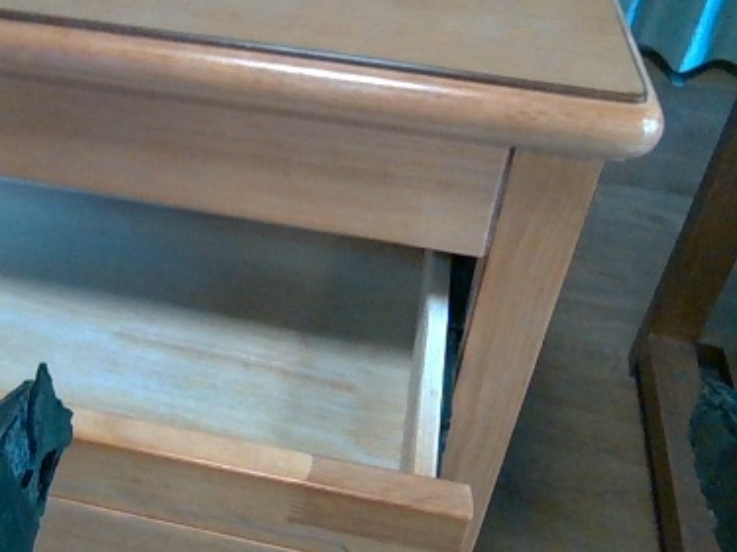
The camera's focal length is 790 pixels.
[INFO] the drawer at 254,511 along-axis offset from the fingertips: 114 mm.
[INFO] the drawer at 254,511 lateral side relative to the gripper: Left.
